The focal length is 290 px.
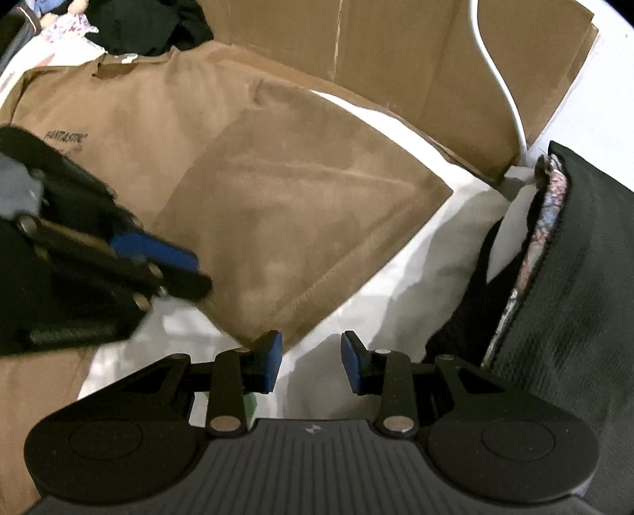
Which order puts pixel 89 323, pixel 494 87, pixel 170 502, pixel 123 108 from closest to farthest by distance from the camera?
pixel 170 502 < pixel 89 323 < pixel 494 87 < pixel 123 108

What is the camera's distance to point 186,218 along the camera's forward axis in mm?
203

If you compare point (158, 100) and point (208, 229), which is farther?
point (158, 100)

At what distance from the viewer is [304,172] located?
0.218m

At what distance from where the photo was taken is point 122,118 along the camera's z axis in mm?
255

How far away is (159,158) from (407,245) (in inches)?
8.77

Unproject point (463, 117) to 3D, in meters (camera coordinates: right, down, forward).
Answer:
(0.147, -0.149, 0.238)

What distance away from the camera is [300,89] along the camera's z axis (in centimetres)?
25.2

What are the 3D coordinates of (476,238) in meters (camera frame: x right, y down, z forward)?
(0.128, -0.024, 0.208)

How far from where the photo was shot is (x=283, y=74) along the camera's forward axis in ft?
1.078

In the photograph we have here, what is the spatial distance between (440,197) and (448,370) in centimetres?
17.2

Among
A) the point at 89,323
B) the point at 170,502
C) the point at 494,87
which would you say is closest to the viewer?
the point at 170,502

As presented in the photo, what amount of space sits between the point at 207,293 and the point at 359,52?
29.2cm

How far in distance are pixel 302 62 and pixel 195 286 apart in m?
0.328

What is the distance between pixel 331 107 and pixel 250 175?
0.100 metres

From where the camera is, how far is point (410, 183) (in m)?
0.216

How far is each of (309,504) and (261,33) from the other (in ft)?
1.542

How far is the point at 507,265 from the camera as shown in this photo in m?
0.162

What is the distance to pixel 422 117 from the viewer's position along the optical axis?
10.85 inches

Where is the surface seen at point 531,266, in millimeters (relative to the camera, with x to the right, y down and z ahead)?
(92, -1, 101)

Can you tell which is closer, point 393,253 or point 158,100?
point 393,253

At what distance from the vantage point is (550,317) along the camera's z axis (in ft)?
0.277
